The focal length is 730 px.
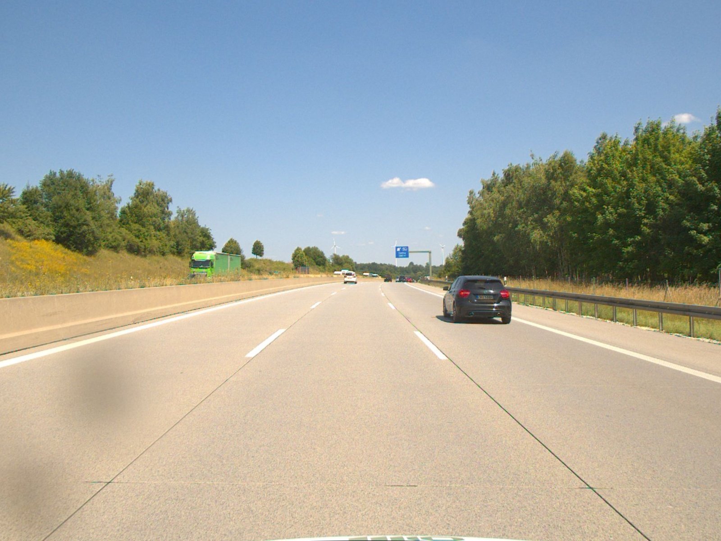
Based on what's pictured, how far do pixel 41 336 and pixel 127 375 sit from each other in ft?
15.6

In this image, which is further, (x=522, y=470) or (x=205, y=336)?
(x=205, y=336)

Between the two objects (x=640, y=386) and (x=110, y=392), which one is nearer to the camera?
(x=110, y=392)

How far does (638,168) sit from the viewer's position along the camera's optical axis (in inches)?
1921

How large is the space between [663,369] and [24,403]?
31.1 feet

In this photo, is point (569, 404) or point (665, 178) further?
point (665, 178)

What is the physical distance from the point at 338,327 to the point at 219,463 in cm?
1395

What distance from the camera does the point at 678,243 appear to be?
43338 millimetres

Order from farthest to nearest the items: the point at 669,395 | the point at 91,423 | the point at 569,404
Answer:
the point at 669,395 > the point at 569,404 > the point at 91,423

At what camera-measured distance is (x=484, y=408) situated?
8.24 metres

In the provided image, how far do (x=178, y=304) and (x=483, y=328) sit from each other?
10.9 m

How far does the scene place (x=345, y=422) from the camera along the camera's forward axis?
294 inches

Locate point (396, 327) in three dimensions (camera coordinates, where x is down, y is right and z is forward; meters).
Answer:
(1.50, 1.00, 20.28)

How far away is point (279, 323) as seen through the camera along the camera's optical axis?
21072 mm

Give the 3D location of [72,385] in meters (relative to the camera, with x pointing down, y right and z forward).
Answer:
(1.43, -3.76, 9.56)

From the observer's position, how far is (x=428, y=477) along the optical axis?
17.9 ft

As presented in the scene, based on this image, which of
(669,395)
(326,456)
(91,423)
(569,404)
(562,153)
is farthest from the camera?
(562,153)

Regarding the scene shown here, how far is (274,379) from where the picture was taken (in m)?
10.2

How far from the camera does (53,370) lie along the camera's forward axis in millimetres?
10876

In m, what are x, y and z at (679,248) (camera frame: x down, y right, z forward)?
(-1.20, 18.44, 41.86)

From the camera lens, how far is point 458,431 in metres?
7.06

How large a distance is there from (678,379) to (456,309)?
1243 centimetres

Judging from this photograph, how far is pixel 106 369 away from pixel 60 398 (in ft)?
8.63
